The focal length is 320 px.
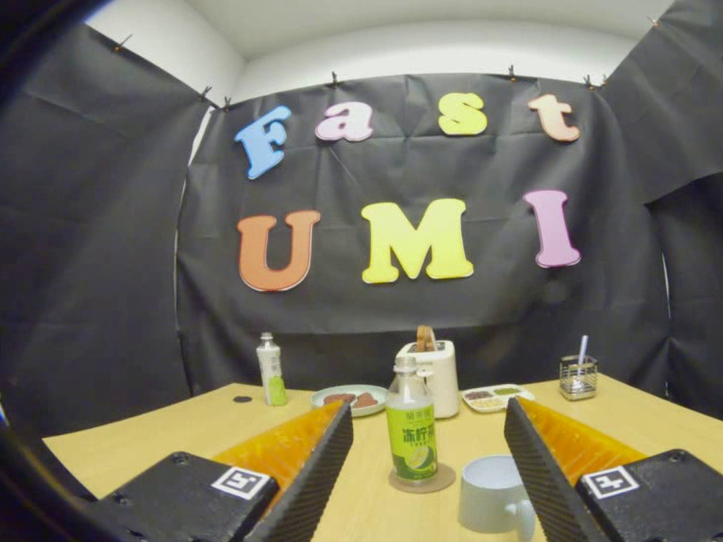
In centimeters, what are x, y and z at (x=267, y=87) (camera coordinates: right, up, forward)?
(-56.7, 108.5, 133.7)

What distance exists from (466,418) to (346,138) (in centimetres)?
112.8

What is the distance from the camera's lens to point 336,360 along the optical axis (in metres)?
0.942

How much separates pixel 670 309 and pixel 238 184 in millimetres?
1730

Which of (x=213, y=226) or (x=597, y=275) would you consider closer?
(x=597, y=275)

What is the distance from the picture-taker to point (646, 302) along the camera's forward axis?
745 millimetres

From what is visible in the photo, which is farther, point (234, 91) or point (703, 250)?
point (234, 91)

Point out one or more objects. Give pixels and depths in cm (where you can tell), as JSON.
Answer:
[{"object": "green label", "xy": [278, 395], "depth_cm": 73.8}, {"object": "white toaster", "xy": [435, 376], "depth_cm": 60.1}, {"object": "clear juice bottle", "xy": [412, 432]}, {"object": "pale mug", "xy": [493, 495], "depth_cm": 19.9}, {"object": "round coaster", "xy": [428, 485], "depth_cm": 31.8}, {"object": "straw", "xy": [584, 346], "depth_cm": 60.4}]

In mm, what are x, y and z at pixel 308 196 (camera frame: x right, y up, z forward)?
(-199, 302, 1099)

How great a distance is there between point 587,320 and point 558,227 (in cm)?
36.8

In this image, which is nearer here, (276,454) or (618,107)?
(276,454)

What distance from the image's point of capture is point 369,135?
3.631 feet

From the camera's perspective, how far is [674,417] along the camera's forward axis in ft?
0.888

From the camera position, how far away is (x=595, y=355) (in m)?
0.780

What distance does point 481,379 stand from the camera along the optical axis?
33.45 inches

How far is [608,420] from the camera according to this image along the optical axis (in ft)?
1.213

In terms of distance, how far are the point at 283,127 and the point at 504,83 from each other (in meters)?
0.988

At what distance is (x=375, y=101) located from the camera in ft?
3.762
